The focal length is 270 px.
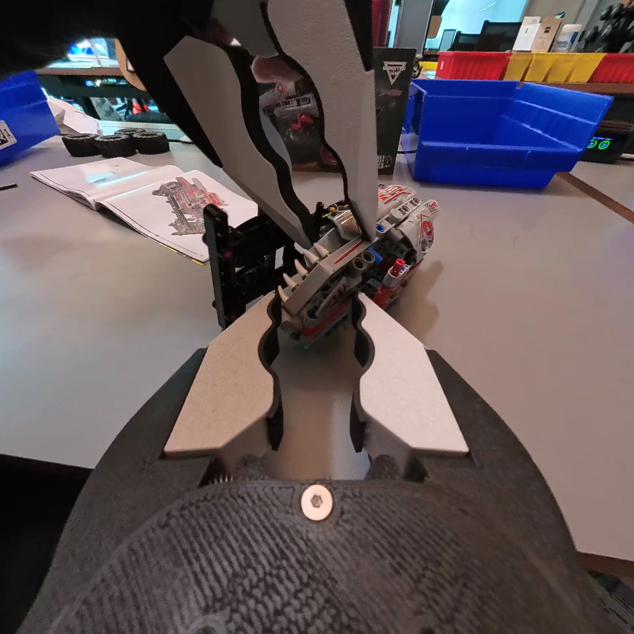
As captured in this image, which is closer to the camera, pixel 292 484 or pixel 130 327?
pixel 292 484

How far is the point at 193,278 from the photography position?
0.221m

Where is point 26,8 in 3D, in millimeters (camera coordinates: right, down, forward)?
(-142, -151, 130)

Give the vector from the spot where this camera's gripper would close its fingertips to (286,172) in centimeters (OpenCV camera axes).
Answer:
(-1.5, -5.5, -2.5)

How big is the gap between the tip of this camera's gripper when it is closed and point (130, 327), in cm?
13.1

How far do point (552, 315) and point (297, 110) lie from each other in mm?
391

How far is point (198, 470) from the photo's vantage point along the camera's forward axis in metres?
0.058

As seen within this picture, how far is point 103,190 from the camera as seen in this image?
334 mm

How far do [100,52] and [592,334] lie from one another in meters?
3.382

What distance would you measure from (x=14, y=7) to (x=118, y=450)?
21.8 centimetres

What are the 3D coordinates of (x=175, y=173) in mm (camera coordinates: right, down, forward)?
(-198, -200, 372)

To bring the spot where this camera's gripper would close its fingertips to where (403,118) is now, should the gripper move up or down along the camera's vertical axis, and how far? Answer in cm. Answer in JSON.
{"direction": "up", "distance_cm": 26.0}

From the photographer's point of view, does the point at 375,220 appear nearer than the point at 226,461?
No

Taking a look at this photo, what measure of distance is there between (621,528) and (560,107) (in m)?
0.528

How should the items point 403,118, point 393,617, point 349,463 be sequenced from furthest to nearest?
1. point 403,118
2. point 349,463
3. point 393,617

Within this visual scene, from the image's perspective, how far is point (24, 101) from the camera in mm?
446

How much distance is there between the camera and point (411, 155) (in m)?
0.418

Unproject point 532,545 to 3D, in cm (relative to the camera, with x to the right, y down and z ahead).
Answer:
(3.9, 4.1, 4.8)

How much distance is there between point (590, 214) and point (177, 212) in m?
0.489

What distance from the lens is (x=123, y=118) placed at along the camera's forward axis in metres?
2.244

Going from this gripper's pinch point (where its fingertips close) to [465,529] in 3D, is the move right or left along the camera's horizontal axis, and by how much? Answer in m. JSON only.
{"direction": "right", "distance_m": 0.026}

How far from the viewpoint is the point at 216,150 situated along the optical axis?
11.8 cm

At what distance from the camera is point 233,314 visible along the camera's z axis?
0.504 feet

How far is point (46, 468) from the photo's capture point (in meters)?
0.124

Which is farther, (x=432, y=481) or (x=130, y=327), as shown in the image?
(x=130, y=327)

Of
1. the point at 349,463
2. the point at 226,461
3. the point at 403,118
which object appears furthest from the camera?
the point at 403,118

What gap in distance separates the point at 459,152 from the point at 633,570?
16.11 inches
